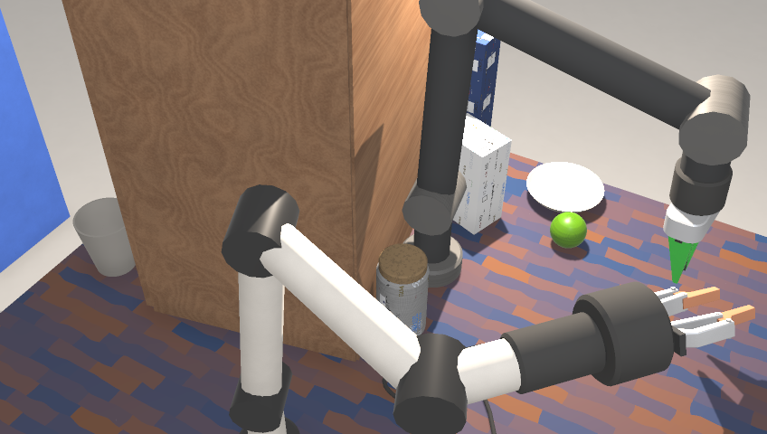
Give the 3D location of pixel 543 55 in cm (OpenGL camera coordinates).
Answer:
(18.2, 18.4, -95.1)

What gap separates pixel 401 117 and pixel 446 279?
27.8cm

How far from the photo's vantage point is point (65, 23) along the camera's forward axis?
3148 mm

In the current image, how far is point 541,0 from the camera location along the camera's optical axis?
10.836 feet

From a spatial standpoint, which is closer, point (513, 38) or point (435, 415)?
point (435, 415)

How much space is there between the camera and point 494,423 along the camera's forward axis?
3.516 feet

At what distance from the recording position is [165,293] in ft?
3.856

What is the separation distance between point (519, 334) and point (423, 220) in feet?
1.567

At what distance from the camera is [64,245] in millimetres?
2269

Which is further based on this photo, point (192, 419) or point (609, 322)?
point (192, 419)

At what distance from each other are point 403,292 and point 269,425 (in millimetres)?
260

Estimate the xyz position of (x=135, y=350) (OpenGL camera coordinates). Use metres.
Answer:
(-0.345, -0.186, -1.160)

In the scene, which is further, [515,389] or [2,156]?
[2,156]

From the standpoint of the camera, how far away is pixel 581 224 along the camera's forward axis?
1281mm

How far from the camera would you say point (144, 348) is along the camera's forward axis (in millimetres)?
1162

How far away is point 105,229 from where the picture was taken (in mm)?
1276

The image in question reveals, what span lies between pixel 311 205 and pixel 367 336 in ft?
0.995

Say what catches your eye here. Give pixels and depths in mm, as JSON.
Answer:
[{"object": "ball", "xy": [568, 230], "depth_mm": 1276}, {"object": "cup", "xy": [108, 247], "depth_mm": 1209}]
